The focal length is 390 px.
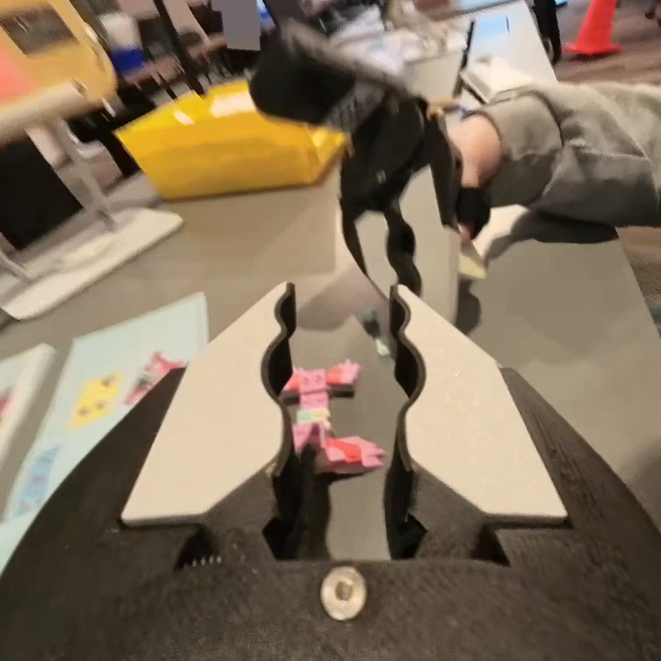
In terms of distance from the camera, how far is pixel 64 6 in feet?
1.56

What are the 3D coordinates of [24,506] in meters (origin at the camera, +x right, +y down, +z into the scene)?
(-0.182, 0.105, 0.243)

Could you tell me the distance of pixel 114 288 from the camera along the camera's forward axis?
0.44 m

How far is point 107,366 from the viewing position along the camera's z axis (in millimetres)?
333

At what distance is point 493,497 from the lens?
65 millimetres

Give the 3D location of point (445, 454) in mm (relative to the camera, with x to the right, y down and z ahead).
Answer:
(22, 23, 72)

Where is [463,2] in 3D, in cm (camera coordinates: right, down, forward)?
(55.1, -134.2, 155.2)

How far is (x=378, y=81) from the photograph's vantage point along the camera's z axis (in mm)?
233

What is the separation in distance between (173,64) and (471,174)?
2.56 m

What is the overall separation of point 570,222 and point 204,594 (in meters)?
0.38

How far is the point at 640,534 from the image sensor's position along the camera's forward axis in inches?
2.30

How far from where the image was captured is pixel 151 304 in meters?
0.39

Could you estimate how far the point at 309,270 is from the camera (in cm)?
36.9

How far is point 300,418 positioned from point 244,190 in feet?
1.46

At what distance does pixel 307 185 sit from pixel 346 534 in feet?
1.48

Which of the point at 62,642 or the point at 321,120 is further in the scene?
the point at 321,120

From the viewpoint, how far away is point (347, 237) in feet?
0.89

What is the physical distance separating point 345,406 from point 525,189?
22.2cm
